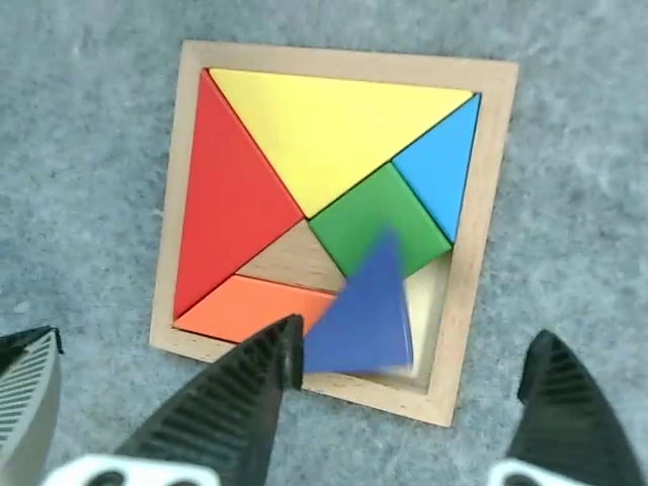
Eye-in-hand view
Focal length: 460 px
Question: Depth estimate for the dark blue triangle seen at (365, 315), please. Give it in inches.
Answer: 6.2in

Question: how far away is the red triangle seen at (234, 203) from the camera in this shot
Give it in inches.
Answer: 6.7in

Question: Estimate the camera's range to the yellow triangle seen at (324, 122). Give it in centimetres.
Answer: 15.9cm

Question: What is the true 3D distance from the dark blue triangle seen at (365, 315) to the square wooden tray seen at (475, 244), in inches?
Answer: 1.7in

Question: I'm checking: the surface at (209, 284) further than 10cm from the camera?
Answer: yes

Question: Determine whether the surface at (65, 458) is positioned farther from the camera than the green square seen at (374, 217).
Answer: yes

